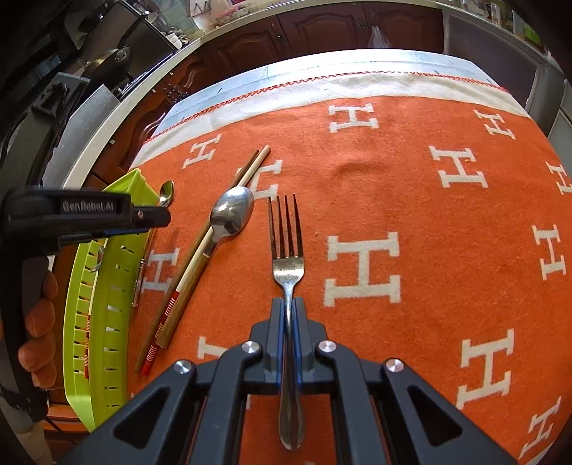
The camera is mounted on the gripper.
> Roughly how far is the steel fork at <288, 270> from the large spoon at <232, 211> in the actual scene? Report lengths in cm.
They're about 6.4 cm apart.
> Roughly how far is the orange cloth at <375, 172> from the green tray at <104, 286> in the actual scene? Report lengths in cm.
They're about 24.9 cm apart.
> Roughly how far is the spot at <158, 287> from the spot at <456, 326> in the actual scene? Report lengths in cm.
They're about 22.8 cm apart.
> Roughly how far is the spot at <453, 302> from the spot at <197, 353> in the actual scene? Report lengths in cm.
They're about 17.4 cm apart.
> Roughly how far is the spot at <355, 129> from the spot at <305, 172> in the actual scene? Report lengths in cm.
They're about 6.6 cm apart.
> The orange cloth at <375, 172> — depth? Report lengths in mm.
It's about 147 mm away.
